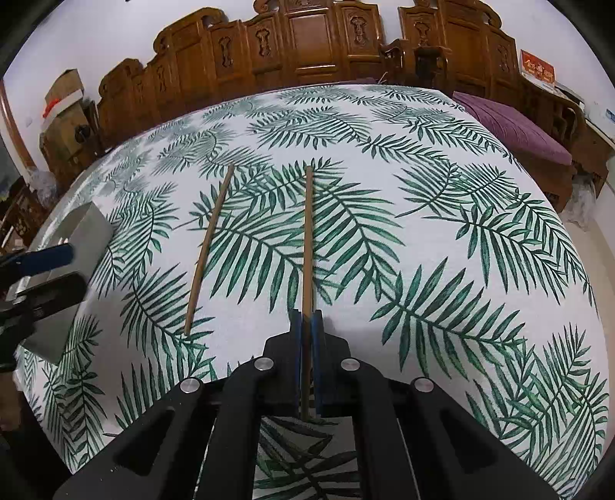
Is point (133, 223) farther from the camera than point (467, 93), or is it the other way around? Point (467, 93)
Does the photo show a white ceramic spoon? Nope
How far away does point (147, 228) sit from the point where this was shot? About 22.7 centimeters
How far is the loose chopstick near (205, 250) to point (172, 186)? About 16.2 centimeters
